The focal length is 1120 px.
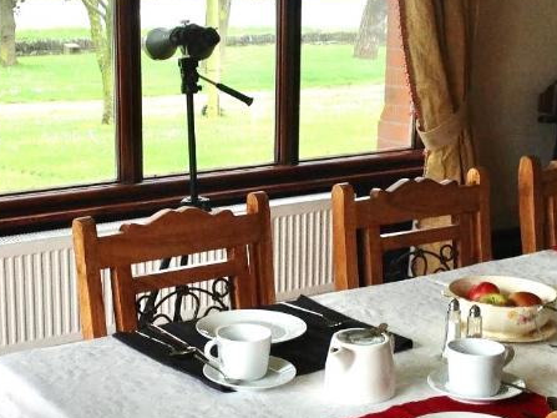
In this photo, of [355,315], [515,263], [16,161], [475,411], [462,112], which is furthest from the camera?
[462,112]

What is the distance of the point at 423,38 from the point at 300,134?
0.60m

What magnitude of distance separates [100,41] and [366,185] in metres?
1.30

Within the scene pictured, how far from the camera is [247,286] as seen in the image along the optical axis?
8.17 ft

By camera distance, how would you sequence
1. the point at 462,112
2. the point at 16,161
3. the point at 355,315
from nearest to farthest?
the point at 355,315 < the point at 16,161 < the point at 462,112

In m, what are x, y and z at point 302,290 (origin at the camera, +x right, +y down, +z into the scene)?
(0.09, 0.31, 4.29)

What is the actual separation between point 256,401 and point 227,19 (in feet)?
8.44

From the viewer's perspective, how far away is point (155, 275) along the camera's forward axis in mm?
2352

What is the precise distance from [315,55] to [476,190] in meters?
1.73

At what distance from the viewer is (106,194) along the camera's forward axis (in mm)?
3943

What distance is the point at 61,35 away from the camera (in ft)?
12.5

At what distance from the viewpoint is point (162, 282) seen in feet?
7.69

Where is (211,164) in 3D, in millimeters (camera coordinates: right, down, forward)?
(-255, -169, 4238)

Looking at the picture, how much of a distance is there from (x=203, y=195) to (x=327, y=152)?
646 millimetres

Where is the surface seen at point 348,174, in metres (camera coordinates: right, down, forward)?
(0.28, -0.14, 4.52)

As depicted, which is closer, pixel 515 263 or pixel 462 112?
pixel 515 263

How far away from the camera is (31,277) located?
11.9ft

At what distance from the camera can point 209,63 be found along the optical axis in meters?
4.18

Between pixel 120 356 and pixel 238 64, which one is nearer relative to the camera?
pixel 120 356

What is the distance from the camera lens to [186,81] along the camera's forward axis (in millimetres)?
3472

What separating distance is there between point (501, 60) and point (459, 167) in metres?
0.57

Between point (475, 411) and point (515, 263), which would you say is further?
point (515, 263)

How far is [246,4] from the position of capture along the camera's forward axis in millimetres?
4215
